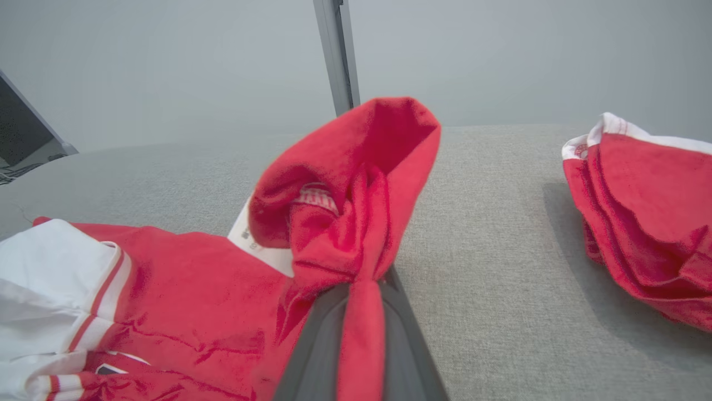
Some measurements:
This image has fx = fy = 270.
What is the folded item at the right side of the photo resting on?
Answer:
It is resting on a light grey surface.
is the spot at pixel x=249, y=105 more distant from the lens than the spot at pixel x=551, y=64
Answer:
Yes.
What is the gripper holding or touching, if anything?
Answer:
Red fabric
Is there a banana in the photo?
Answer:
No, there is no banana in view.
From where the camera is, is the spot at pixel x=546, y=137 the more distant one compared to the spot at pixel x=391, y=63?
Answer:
No.
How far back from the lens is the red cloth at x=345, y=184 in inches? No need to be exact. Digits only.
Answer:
4
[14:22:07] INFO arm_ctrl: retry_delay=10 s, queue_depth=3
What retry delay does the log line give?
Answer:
The retry delay is 10 s.
